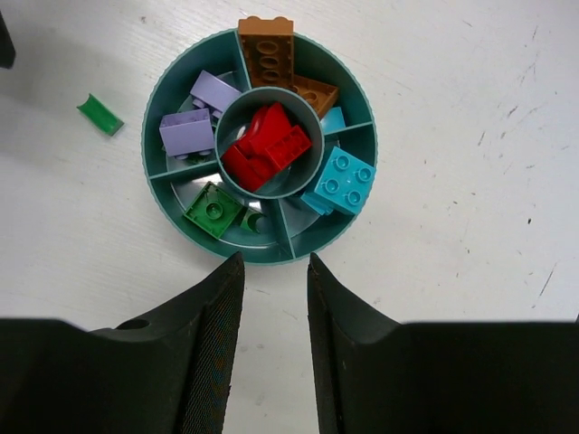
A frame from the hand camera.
Is the small green lego @ column 213, row 210 thinner than 1.8 in across? True or false?

True

If we moved the teal divided bowl @ column 174, row 175 instead of the camera, which way sideways would it need to go to be horizontally centred in the photo?

Right

Toward the purple lego @ column 212, row 94 in the image: is the teal divided bowl @ column 174, row 175 moved up or down?

Up

